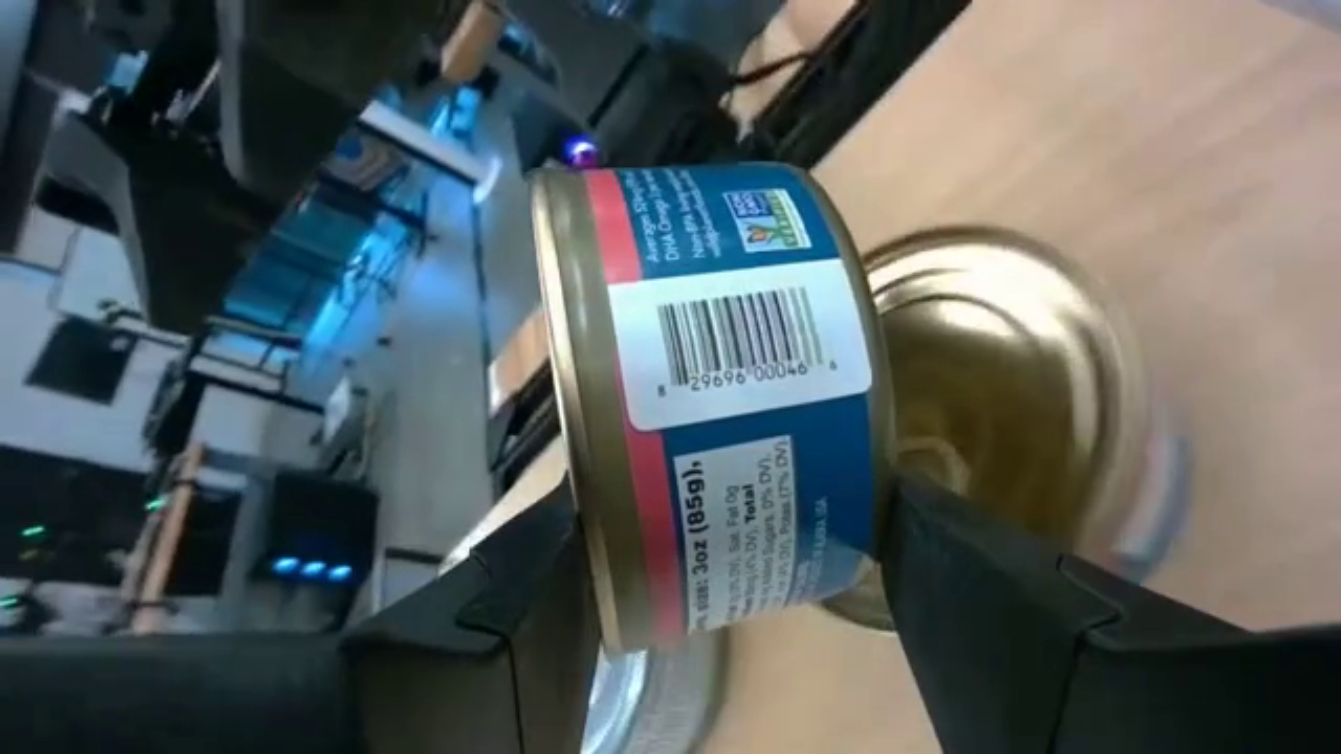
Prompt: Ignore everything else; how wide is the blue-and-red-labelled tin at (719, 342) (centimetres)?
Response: 4.0 centimetres or so.

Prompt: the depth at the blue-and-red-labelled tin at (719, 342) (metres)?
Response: Close to 0.079 metres.

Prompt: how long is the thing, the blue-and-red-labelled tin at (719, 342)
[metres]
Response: 0.060 metres or so.

